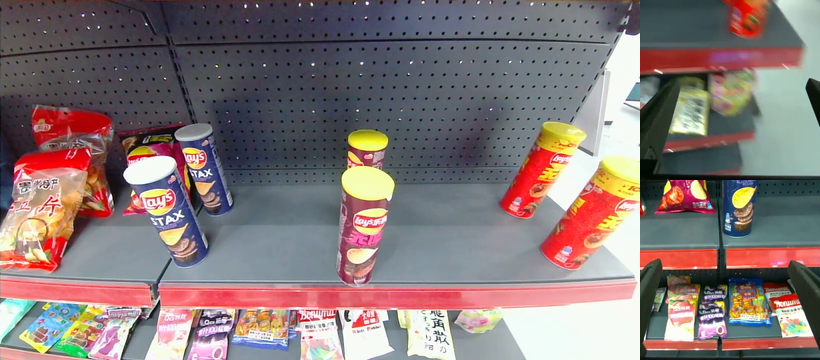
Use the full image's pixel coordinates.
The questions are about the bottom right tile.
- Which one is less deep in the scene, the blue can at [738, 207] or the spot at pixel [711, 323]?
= blue can at [738, 207]
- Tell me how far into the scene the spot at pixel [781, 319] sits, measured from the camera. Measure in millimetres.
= 661
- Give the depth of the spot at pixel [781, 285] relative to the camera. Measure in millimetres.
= 800
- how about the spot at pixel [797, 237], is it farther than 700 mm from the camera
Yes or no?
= no
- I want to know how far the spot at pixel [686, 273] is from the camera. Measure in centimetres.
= 75.9
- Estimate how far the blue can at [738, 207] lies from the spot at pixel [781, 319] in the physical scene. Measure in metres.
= 0.504
